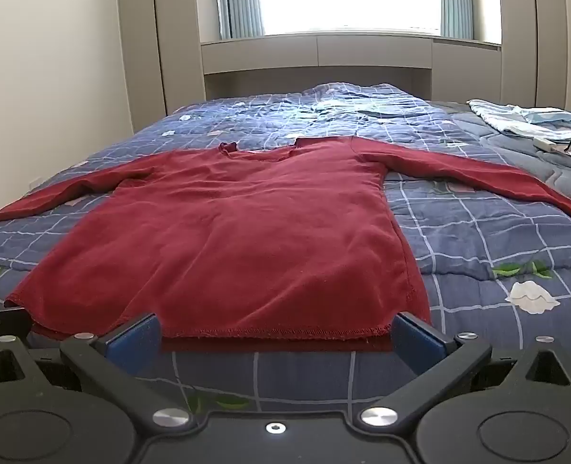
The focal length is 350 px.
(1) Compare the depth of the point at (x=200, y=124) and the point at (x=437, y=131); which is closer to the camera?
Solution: The point at (x=437, y=131).
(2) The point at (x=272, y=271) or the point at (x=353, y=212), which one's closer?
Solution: The point at (x=272, y=271).
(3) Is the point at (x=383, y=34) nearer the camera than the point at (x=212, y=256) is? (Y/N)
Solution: N.
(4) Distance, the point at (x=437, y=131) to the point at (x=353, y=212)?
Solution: 50.9 centimetres.
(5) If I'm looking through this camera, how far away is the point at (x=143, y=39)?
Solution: 188.9 centimetres.
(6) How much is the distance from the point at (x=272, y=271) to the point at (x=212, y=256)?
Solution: 6.0 centimetres.
